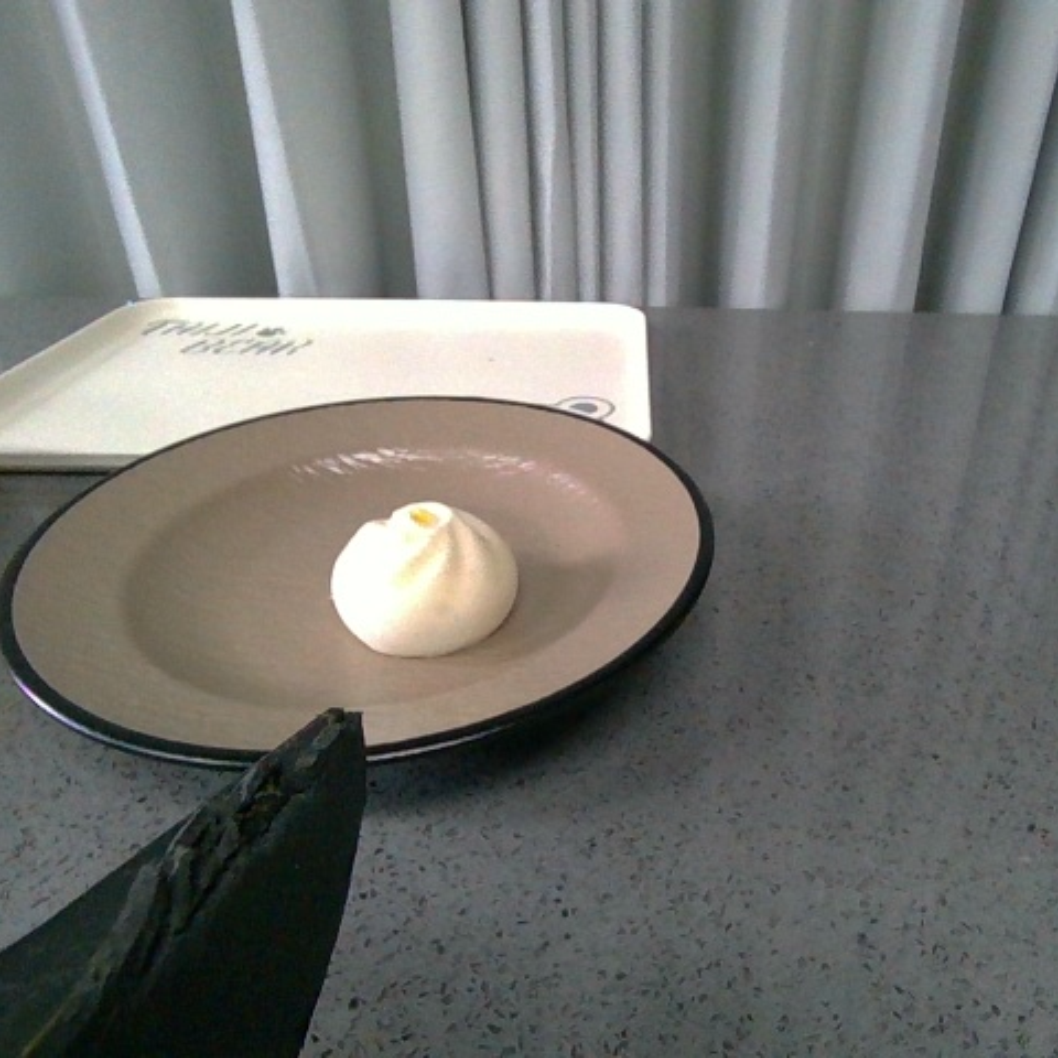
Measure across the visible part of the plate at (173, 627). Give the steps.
Actual size ≈ 21.0 cm
Edges: (0, 591), (709, 569)
Size in pixels = √((709 − 0)² + (591 − 569)²) = 709 px
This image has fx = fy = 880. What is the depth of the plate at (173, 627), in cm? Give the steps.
Depth = focal length × actual size ÷ size in pixels = 880 × 21.0 ÷ 709 = 26.1 cm
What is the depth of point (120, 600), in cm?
27.5
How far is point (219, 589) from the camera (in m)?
0.308
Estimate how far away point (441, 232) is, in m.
0.675
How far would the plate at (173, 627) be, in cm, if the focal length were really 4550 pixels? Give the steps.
Depth = focal length × actual size ÷ size in pixels = 4550 × 21.0 ÷ 709 = 134.8 cm
